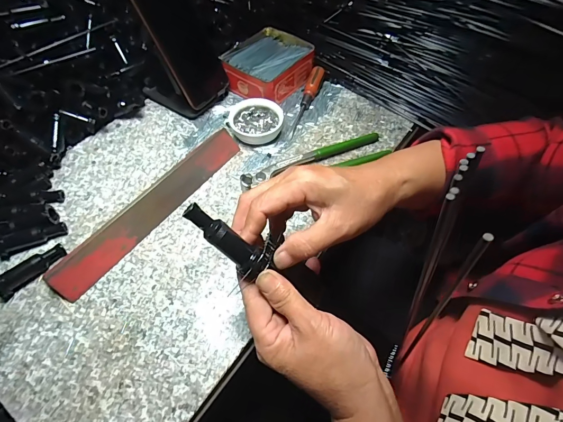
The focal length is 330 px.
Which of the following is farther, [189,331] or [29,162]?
[29,162]

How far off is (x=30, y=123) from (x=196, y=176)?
215 mm

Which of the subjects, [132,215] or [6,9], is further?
[6,9]

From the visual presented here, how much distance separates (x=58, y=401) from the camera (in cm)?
28.1

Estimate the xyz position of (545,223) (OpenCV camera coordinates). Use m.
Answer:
(0.230, 0.011, 0.289)

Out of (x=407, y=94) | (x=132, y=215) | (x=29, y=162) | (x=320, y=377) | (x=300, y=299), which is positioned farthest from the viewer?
(x=407, y=94)

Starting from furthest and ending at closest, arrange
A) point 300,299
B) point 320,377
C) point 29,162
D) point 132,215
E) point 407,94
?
point 407,94 > point 29,162 > point 132,215 > point 300,299 > point 320,377

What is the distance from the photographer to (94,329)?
1.029 ft

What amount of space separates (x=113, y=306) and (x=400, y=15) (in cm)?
58.5

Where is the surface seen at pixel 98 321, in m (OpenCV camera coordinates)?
(-0.176, 0.107, 0.318)

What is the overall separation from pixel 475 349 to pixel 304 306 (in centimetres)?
14.6

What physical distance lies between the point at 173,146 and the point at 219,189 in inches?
4.10

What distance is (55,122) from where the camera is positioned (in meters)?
0.43

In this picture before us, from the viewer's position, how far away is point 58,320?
1.046 ft

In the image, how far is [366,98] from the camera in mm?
513

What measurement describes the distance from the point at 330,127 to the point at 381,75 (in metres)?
0.13

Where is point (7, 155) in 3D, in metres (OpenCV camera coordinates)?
(-0.330, -0.067, 0.398)

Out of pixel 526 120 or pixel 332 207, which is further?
pixel 526 120

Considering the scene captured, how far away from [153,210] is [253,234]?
0.18 meters

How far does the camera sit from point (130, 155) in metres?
0.44

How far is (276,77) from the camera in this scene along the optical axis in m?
0.47

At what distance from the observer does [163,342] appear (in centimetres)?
30.8

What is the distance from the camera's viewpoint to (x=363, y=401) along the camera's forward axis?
217 mm
